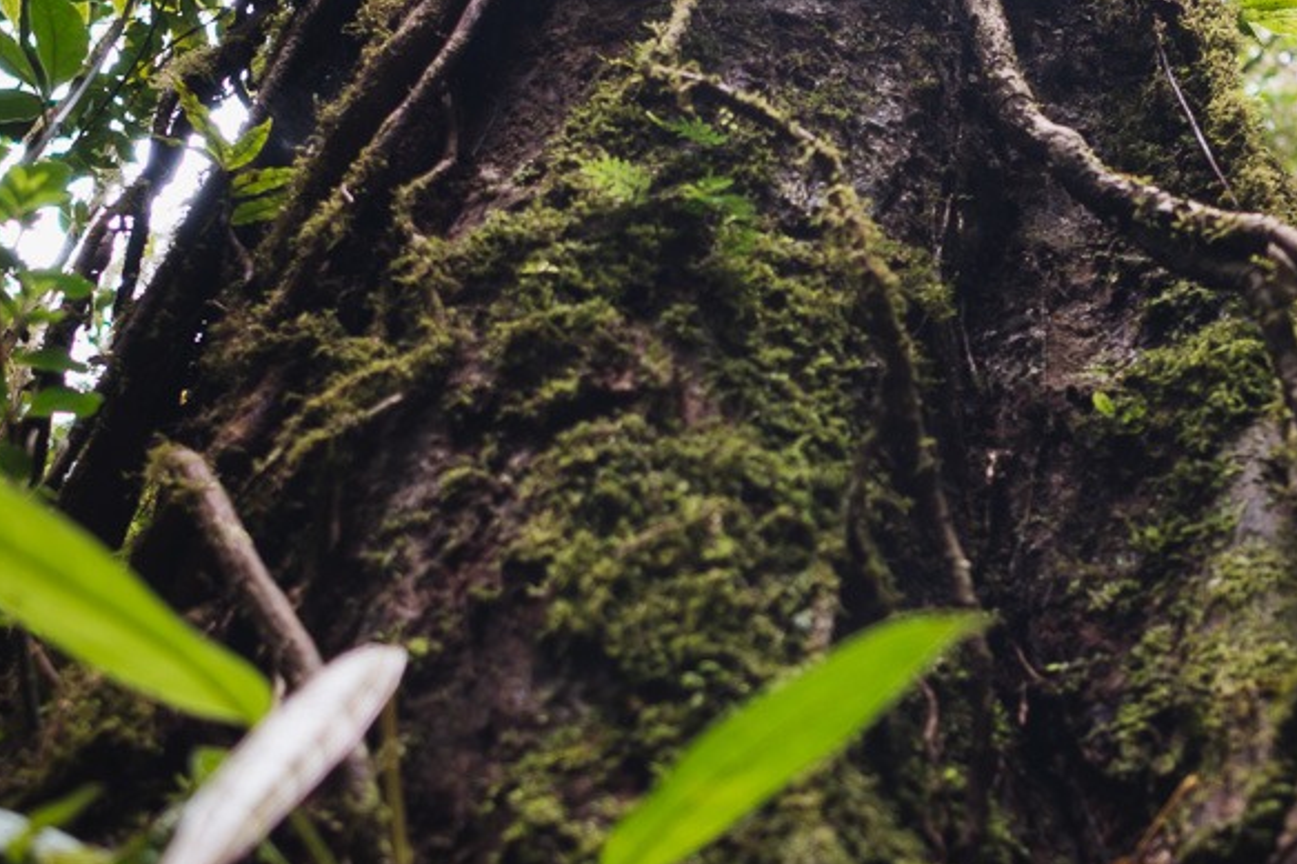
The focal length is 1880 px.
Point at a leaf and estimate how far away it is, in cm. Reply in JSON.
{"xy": [776, 740], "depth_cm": 75.0}
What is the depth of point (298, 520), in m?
1.223
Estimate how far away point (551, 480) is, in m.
1.192
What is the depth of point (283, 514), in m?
1.228
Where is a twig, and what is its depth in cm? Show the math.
Pixel: (245, 565)
Endpoints: (176, 447), (309, 676)
Span in the image = √((309 - 176)² + (676 - 447)²) = 265 px
Physical span ≈ 16.2 cm
Distance from the camera = focal length · physical span / span in the image = 1880 · 16.2 / 265 = 114.9 cm
